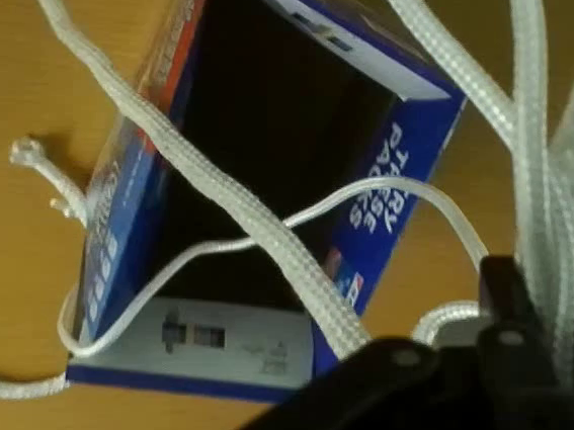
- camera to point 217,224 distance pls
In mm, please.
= 612
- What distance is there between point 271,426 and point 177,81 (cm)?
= 31.9
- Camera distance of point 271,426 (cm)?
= 10.5
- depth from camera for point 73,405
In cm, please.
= 75.6
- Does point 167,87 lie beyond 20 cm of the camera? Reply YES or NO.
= YES
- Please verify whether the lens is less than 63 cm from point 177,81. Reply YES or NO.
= YES
